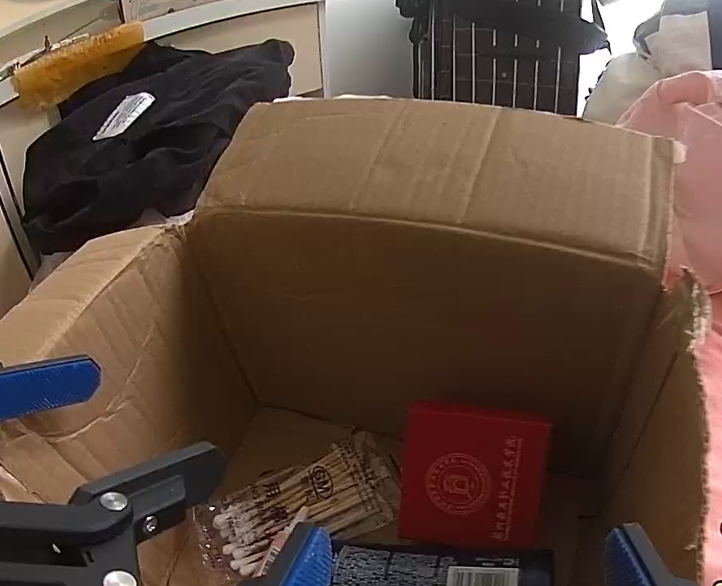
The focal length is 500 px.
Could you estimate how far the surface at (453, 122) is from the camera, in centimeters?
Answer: 23.4 cm
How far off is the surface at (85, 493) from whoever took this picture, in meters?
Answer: 0.103 m
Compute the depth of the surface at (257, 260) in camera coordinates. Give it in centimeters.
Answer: 26.1 cm
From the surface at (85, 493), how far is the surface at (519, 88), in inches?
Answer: 34.3 in
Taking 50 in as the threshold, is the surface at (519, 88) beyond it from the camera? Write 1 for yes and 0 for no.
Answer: 0
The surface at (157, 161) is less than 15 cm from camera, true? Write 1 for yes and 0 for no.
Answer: 0
